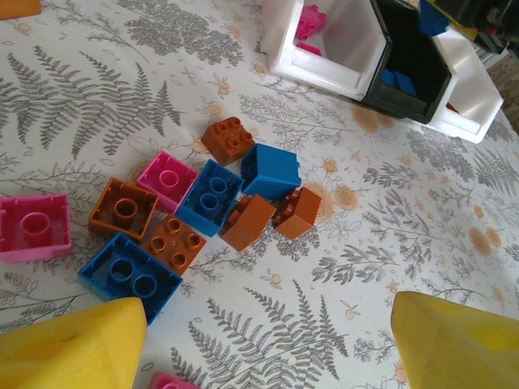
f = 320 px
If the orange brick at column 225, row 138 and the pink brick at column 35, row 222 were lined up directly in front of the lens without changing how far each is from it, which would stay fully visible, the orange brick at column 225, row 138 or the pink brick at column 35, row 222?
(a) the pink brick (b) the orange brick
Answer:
(a)
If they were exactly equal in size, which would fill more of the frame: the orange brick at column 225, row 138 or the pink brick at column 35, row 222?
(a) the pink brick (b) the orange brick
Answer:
(a)
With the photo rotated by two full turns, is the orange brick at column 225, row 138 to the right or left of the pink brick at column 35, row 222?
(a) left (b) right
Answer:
(b)
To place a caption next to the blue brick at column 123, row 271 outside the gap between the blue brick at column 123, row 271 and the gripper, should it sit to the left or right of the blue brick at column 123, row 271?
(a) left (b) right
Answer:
(a)
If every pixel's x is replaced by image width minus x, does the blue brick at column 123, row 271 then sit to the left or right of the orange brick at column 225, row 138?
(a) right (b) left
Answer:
(a)
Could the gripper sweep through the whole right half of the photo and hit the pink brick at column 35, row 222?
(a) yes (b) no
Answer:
(b)
